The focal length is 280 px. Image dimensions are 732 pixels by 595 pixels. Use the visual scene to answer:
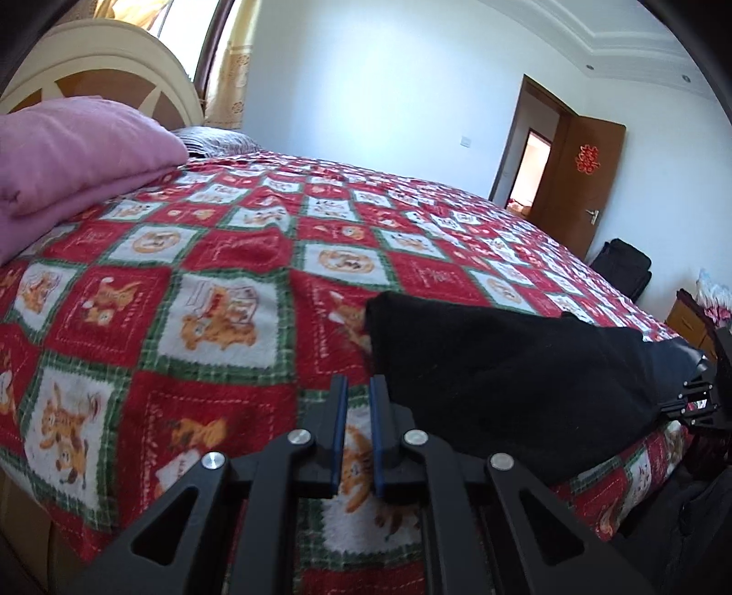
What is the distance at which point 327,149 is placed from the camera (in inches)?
80.58

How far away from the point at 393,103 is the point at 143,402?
2553 millimetres

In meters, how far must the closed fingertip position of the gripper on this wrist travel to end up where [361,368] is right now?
0.026

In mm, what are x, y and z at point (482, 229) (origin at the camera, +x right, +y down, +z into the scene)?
(324, -215, 652)

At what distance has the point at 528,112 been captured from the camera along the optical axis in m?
3.078

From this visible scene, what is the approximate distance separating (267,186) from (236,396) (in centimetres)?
45.5

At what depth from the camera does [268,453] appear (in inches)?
2.62

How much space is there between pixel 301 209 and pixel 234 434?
0.344 metres

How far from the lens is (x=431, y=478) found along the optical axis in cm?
6.1

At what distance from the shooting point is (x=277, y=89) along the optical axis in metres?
1.662

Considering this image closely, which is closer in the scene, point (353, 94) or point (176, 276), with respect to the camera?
point (176, 276)

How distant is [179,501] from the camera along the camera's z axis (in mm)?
46

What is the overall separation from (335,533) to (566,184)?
133.25 inches

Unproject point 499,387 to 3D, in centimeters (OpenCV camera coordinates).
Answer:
(8.5, 4.5, 14.8)

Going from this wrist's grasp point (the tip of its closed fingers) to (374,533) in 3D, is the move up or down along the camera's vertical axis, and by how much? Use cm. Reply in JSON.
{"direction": "down", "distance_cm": 6.4}

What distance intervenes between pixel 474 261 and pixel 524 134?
4857 mm

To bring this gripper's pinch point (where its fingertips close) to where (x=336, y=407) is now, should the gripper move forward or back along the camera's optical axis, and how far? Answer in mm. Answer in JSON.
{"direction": "back", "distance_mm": 39}

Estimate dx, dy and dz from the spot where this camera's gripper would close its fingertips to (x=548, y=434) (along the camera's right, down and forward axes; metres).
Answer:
(0.118, 0.040, 0.000)

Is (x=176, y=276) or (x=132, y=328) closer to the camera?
(x=132, y=328)

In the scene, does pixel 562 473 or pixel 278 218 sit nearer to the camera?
pixel 562 473

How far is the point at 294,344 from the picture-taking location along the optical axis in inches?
6.27

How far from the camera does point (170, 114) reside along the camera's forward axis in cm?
81.8

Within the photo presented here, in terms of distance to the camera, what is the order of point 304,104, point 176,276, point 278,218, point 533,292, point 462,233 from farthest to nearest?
point 304,104 > point 462,233 > point 533,292 > point 278,218 > point 176,276

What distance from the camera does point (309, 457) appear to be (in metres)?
0.070

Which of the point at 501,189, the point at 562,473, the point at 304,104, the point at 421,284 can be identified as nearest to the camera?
the point at 562,473

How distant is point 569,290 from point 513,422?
438mm

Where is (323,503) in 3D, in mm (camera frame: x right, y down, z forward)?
(-15, 84, 101)
